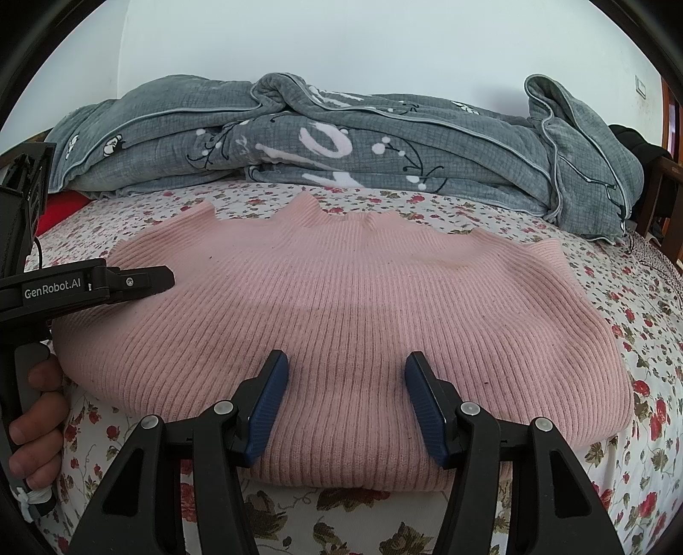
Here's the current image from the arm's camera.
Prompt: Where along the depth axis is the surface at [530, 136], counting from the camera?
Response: From the viewpoint of this photo, the surface at [530, 136] is 0.373 m away.

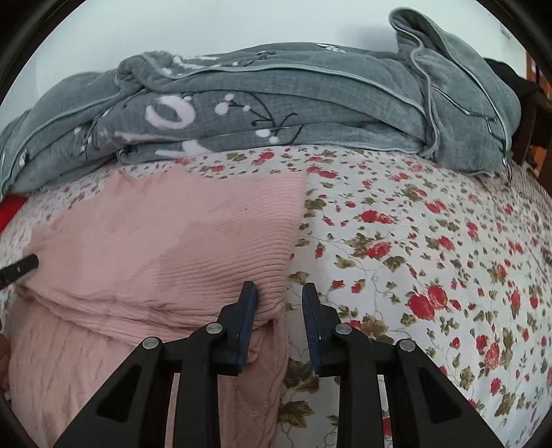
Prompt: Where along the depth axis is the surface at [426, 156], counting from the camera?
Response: From the viewpoint of this photo, the surface at [426, 156] is 0.312 m away.

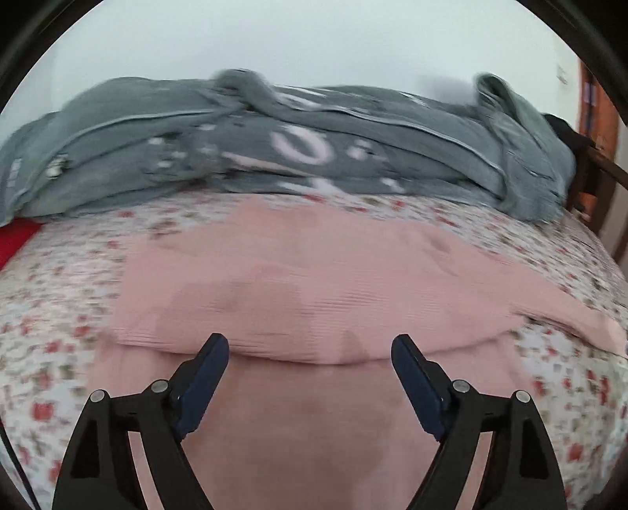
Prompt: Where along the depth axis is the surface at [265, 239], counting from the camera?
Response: From the viewpoint of this photo, the surface at [265, 239] is 0.276 m away.

